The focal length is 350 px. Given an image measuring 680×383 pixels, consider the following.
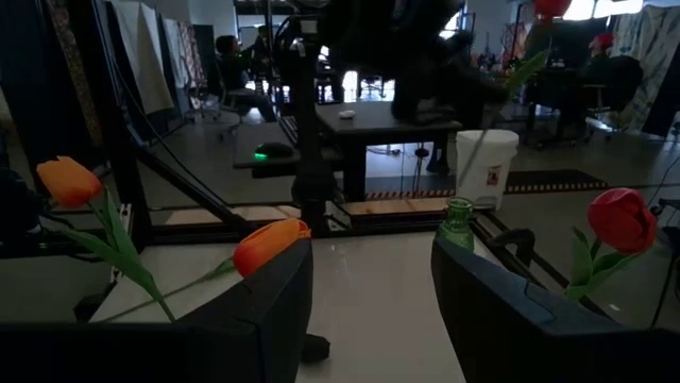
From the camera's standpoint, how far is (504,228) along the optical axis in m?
2.487

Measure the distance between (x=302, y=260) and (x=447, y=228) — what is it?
587 mm

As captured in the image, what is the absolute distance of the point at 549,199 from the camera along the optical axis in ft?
9.621

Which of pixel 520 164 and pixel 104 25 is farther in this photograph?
pixel 520 164

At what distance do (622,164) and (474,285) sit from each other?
4.647 meters

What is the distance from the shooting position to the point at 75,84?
3109 mm

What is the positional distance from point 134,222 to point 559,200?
316.4 cm

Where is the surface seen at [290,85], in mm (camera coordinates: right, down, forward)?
(-103, -210, 677)

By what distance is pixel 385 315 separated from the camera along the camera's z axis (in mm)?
542

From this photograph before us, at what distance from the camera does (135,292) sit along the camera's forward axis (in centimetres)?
58.9

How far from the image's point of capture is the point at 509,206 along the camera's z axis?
2807mm

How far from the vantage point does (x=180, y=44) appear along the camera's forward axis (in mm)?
4495

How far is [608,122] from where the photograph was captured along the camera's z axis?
4780 mm

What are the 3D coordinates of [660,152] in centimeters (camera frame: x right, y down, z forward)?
(369.1, -46.5, 397.6)

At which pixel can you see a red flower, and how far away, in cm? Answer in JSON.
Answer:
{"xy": [623, 221], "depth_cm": 20.5}

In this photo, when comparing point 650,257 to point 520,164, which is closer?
point 650,257

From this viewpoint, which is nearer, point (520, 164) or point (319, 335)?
point (319, 335)

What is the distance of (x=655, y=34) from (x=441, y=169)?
3.426 metres
